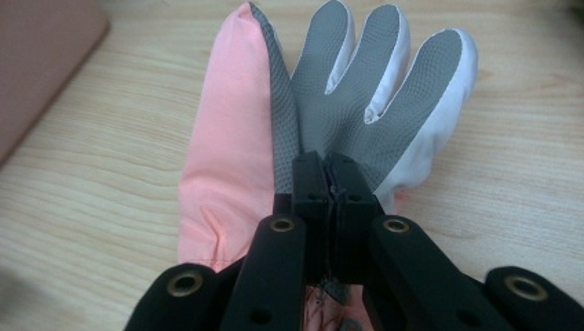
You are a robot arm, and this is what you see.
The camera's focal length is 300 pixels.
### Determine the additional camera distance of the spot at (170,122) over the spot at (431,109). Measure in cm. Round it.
9 cm

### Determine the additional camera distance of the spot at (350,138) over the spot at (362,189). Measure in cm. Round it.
4 cm

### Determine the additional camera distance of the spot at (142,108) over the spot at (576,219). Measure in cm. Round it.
9 cm

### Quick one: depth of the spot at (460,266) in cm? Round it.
12 cm

